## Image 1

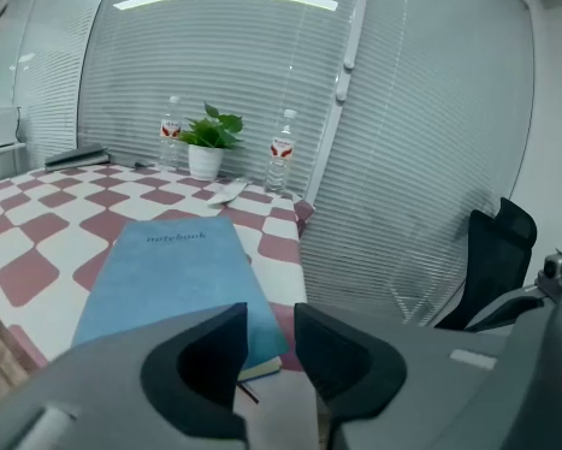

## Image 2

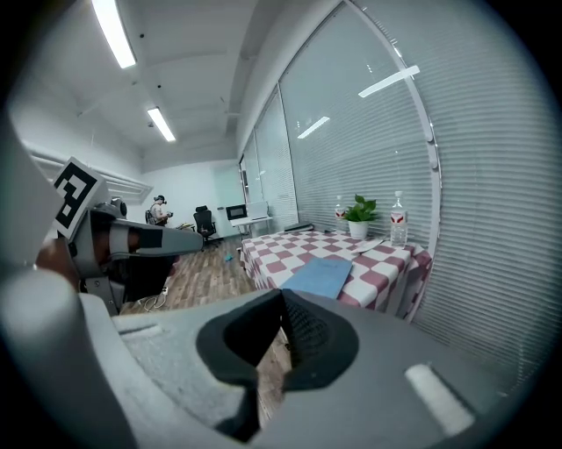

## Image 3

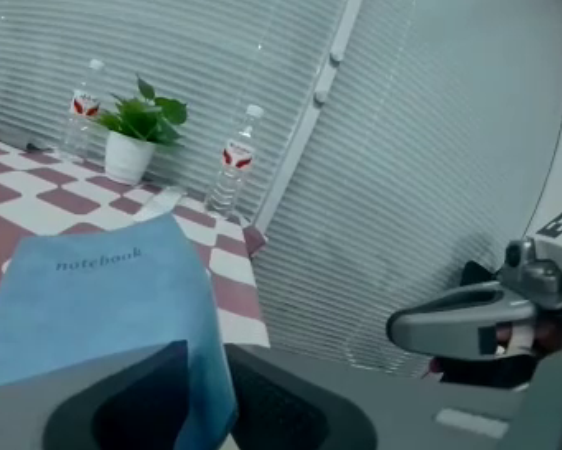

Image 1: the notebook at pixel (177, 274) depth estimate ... 16 centimetres
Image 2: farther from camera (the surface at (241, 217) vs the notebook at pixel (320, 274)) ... The surface at (241, 217)
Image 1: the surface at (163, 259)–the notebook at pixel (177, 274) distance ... 3 centimetres
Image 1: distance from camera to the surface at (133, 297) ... 12 centimetres
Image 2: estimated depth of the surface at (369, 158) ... 58 centimetres
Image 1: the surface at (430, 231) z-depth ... 68 centimetres
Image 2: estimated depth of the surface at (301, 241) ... 74 centimetres
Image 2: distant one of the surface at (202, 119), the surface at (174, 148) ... The surface at (174, 148)
